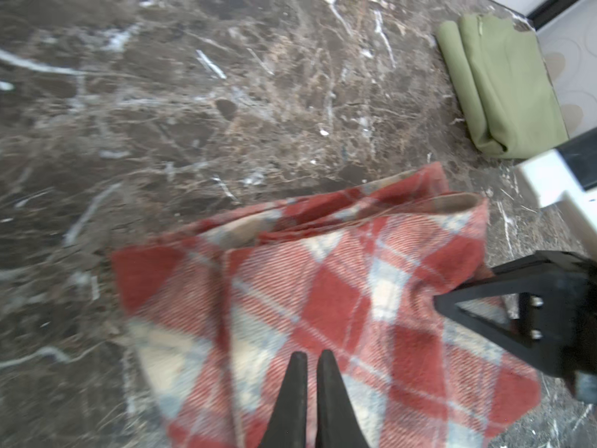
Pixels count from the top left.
Pick the nearer of pixel (32, 196) and pixel (422, 410). pixel (32, 196)
Tell me the distance between the camera and pixel (361, 56). 26.9 cm
Estimate the real-world distance between pixel (361, 56) and pixel (32, 196). 29.3 cm
So how far is pixel (177, 335) from pixel (422, 410)? 17.6 cm
What's the range from the camera to pixel (177, 335)? 15.4 cm
What depth does the camera see pixel (309, 207) at? 20.0 cm
